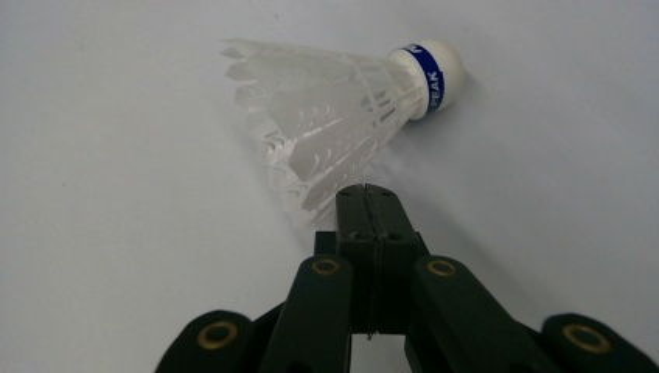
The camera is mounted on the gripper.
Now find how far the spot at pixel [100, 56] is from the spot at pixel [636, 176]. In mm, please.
243 mm
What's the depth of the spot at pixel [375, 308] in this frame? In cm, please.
7.6 cm
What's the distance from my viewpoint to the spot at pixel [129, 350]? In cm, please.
13.4 cm
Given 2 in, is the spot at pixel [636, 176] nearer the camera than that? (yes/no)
No
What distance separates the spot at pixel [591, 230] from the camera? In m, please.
0.116 m
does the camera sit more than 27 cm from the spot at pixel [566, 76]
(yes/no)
No
